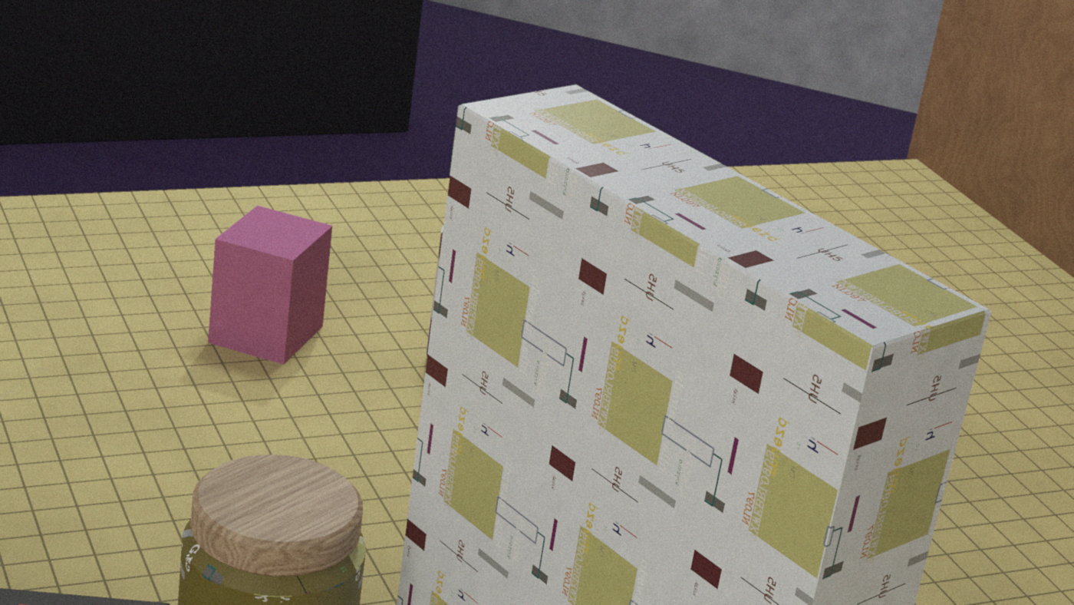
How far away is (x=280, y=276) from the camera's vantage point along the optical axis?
1062mm

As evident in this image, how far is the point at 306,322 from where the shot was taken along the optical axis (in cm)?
110.0

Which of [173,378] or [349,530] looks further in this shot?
[173,378]

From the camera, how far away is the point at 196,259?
3.872ft

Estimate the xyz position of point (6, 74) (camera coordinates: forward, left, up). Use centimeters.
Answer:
(339.7, 89.0, 38.2)

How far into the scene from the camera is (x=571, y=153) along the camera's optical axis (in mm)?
660

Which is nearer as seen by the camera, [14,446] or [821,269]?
[821,269]

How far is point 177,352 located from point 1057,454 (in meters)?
0.481

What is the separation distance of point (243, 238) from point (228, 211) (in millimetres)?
179

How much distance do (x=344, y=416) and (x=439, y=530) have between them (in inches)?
12.03

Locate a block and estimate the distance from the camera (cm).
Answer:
[269,284], 106.6 cm

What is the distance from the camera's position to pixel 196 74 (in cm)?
353.0

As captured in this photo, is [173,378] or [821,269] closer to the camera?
[821,269]

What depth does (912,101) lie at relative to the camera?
4.208 m

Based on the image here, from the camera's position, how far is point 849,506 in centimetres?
59.2

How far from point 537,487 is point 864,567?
0.130 metres

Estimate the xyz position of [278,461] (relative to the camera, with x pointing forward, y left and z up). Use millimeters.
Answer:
(757, 97, -60)

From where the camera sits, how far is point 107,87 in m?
3.477
